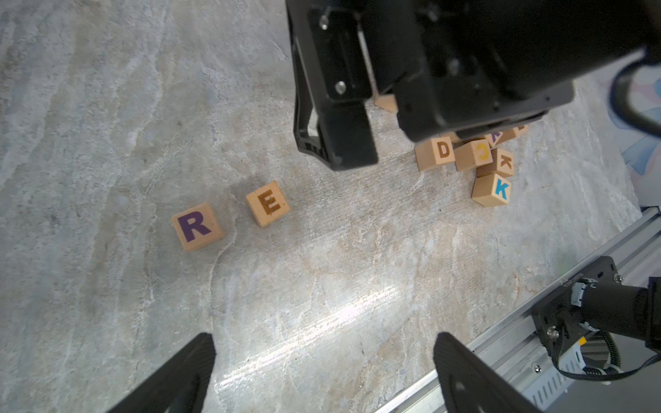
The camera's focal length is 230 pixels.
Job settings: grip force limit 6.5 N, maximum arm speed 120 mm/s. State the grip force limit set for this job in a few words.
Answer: 6.5 N
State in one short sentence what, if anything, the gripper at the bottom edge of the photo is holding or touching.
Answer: The gripper at the bottom edge isn't holding or touching anything.
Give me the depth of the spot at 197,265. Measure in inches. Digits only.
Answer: 8.4
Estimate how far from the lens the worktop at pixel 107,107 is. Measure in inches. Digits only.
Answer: 8.0
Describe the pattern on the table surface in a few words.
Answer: Grey and beige marble-like veining
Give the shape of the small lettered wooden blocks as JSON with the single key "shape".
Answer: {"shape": "cube"}
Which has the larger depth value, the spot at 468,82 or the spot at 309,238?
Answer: spot at 309,238
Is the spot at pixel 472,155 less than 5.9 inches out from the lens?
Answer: No
